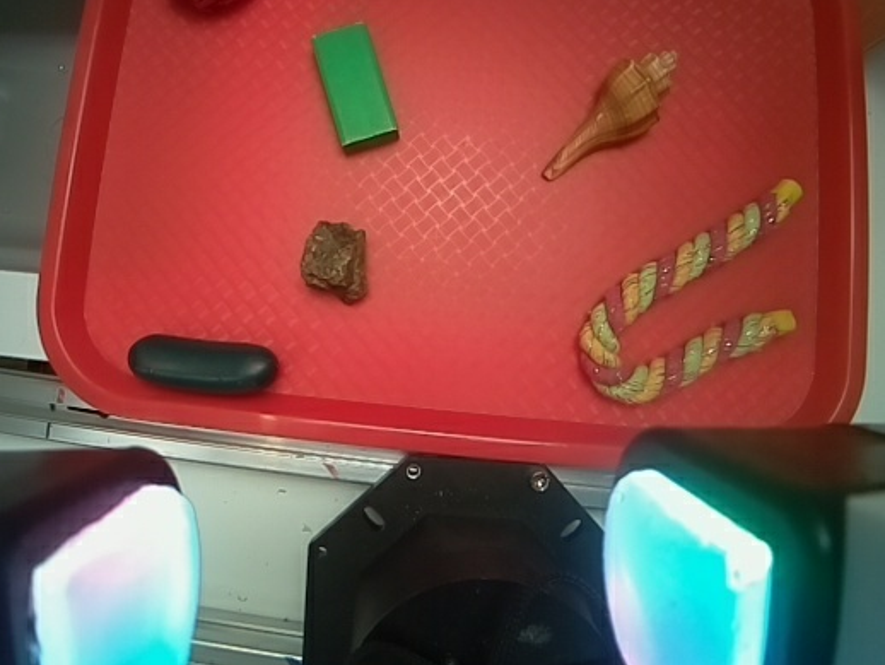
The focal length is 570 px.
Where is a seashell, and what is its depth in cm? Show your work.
Pixel: (615, 117)
Opposite edges: (594, 105), (640, 136)
Apparent span = √((640 − 594)² + (136 − 105)²) = 55 px
Real span ≈ 2.8 cm
Distance from the camera = focal length × real span ÷ apparent span = 570 × 2.8 ÷ 55 = 29.0 cm
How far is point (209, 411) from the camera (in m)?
0.27
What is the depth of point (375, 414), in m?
0.27
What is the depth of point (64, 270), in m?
0.28
